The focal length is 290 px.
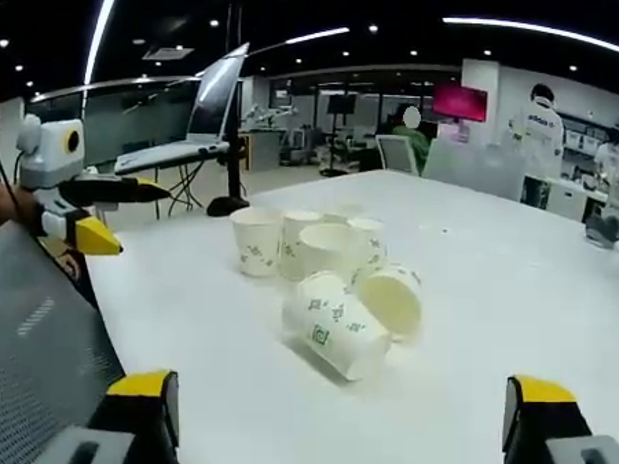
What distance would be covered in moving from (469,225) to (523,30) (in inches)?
172.76

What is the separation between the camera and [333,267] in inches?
11.94

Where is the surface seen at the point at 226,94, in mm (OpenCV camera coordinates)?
(-197, -314, 596)

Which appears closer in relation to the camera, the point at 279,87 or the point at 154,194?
the point at 154,194

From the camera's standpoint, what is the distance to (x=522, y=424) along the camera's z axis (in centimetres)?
5.8

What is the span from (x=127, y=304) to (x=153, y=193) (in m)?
0.15

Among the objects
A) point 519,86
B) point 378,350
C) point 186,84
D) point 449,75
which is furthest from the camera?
point 186,84

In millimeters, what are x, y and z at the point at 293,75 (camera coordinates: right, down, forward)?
(-403, -3322, 5520)

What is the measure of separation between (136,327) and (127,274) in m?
0.14

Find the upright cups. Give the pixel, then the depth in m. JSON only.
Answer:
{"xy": [304, 243], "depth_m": 0.313}

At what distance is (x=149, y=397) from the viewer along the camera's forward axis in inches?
2.99

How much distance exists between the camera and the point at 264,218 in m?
0.41

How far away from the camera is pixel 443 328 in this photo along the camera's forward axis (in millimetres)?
294

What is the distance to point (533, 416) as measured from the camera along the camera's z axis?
0.06 meters

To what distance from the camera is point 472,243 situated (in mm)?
530

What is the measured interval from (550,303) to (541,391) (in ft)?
1.24

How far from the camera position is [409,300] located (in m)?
0.26

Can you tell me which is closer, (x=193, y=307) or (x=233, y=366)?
(x=233, y=366)
